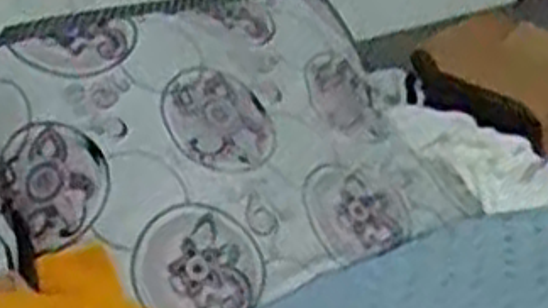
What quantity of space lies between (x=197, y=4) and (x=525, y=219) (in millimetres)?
639

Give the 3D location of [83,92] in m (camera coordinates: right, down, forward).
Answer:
(-0.282, -0.091, 1.633)

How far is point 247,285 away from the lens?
62.38 inches

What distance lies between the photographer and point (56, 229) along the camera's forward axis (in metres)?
1.51

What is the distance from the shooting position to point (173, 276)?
1536 mm

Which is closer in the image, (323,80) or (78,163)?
(78,163)

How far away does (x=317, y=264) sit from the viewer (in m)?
1.63

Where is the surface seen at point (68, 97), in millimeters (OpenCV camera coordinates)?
(-305, -84, 1636)

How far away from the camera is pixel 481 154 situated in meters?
2.09

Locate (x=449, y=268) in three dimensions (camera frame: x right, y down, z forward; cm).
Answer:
(24.9, 16.3, 160.9)

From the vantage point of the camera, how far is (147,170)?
1566 mm

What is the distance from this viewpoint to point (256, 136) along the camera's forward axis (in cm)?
169.1

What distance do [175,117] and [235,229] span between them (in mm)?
186

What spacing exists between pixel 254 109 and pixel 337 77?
21.1cm

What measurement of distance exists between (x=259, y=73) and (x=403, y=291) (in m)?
0.43

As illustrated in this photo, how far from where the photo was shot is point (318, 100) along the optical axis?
1818 millimetres

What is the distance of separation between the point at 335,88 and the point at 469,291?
461mm

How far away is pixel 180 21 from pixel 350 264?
1.535ft

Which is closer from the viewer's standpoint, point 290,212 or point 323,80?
point 290,212

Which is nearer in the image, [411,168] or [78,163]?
[78,163]

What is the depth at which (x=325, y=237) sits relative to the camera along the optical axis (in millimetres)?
1653
